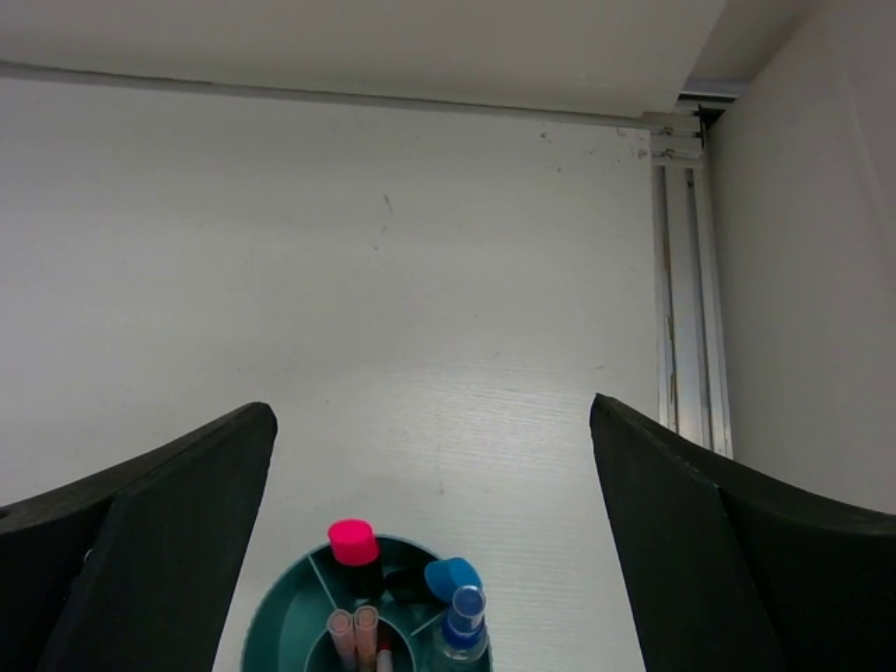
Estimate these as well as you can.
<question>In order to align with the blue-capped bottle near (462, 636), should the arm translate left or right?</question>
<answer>Right</answer>
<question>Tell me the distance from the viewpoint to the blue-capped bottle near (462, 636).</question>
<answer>29 centimetres</answer>
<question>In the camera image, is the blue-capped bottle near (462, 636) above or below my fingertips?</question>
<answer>Below</answer>
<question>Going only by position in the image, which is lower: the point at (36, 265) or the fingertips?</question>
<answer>The fingertips</answer>
